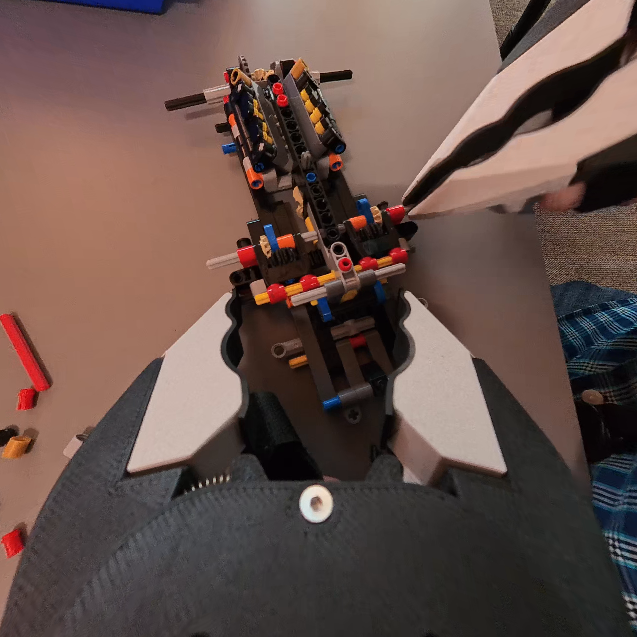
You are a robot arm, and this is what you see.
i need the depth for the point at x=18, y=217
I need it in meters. 0.158 meters.
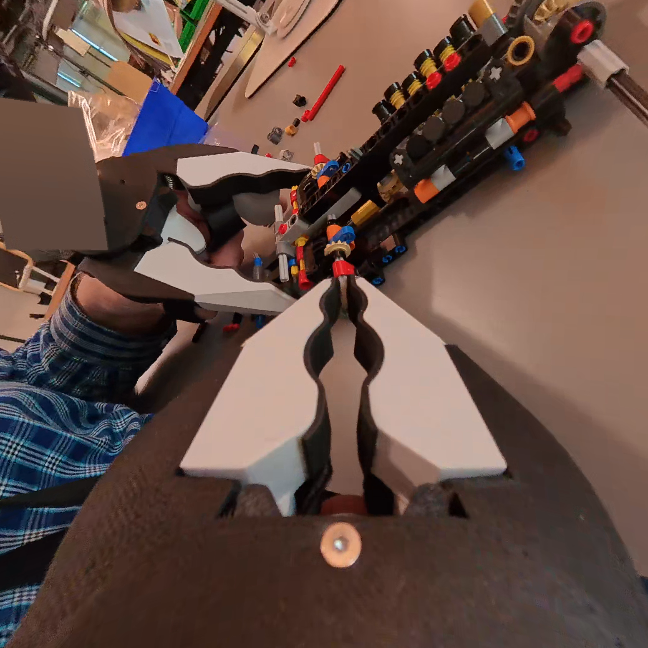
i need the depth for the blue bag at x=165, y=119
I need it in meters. 0.588 meters.
